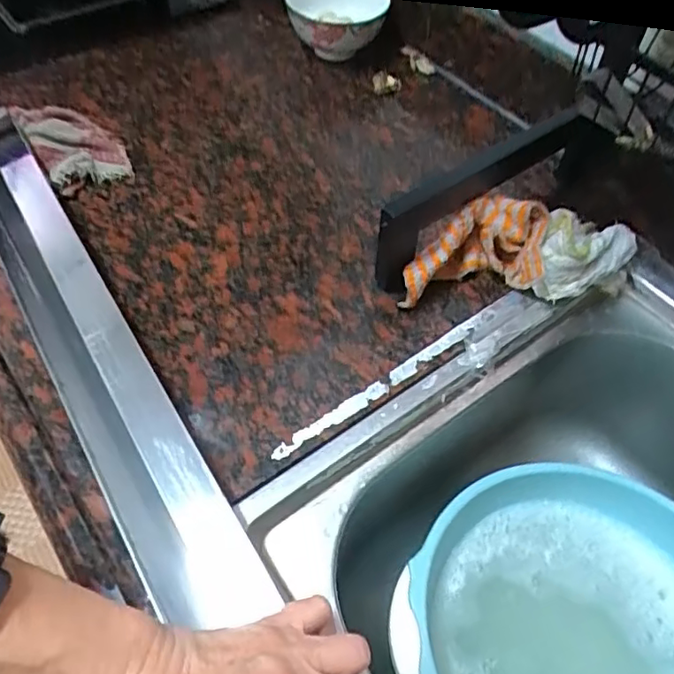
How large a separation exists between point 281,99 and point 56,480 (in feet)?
1.45

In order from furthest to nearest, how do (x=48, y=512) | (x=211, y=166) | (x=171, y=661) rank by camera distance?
(x=211, y=166) > (x=48, y=512) > (x=171, y=661)

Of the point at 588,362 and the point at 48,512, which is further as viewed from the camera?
the point at 588,362

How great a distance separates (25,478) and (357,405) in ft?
0.76

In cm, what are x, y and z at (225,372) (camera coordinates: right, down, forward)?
(-8.4, 2.7, 45.3)

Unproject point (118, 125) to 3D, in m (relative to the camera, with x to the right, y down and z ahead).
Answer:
(-0.220, -0.213, 0.604)

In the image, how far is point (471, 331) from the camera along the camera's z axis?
489 millimetres

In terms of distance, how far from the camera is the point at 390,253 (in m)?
0.49

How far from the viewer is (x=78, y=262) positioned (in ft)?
1.56

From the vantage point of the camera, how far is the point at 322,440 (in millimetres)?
424

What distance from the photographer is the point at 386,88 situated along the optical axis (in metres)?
0.69

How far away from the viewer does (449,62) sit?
755mm

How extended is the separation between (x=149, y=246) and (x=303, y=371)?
0.612ft

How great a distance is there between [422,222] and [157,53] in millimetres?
317

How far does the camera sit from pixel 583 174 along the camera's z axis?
1.907 feet

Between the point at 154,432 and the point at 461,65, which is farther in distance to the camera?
the point at 461,65

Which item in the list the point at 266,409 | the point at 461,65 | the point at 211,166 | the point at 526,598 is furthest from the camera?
the point at 461,65

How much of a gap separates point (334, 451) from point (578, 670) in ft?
0.88

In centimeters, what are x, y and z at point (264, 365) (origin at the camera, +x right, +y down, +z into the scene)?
(-5.6, 2.2, 46.1)

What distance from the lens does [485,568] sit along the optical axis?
19.97 inches

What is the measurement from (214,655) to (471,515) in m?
0.30

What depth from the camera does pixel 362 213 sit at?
21.55 inches

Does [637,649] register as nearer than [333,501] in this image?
No
